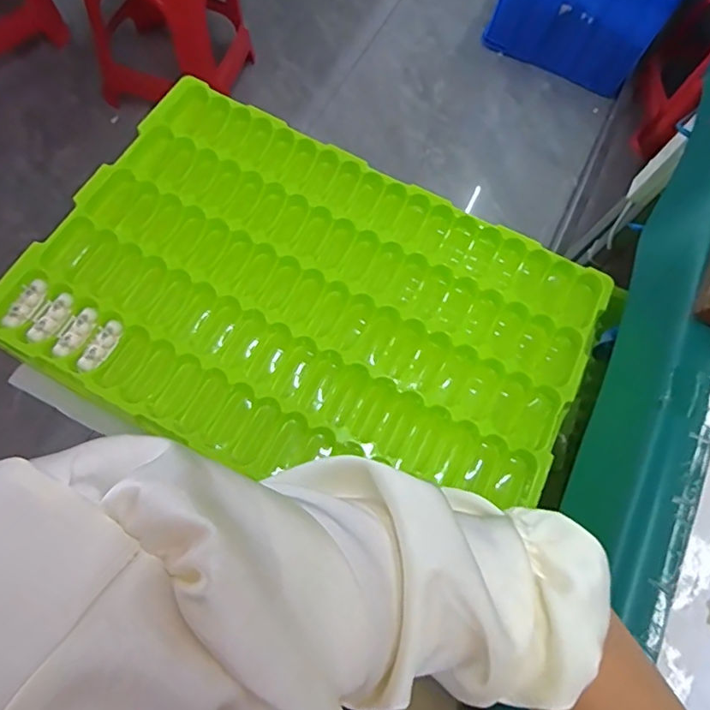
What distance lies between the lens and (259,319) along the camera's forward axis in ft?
1.862

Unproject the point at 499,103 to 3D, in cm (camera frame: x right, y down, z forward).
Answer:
(47.0, -82.4, 168.6)

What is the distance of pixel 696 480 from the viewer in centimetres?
43.6

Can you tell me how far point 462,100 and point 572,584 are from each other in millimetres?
1735

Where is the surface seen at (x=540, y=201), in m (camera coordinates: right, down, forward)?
(0.546, -0.455, 1.547)

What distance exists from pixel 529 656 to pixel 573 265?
0.471 meters

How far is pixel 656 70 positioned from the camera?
1622 mm

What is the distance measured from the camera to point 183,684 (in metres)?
0.161

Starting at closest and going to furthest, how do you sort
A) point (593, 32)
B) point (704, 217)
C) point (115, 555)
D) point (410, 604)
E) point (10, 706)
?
point (10, 706) → point (115, 555) → point (410, 604) → point (704, 217) → point (593, 32)

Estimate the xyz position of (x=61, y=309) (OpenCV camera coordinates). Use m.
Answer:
(-0.311, -0.049, 0.543)

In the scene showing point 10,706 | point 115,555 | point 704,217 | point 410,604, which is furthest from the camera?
point 704,217

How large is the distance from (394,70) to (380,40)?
0.164m

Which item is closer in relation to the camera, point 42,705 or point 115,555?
point 42,705

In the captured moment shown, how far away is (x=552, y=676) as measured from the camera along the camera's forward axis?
254 mm

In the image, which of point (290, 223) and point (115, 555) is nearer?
point (115, 555)

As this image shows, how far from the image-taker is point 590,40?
1601 mm

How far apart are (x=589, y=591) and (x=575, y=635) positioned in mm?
21

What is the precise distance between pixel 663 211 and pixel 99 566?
66.8 centimetres

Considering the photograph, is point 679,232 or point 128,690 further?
point 679,232

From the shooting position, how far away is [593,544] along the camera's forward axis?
28.3 cm

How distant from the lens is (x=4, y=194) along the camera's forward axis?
1.407 metres

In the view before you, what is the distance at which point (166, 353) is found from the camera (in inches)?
21.72
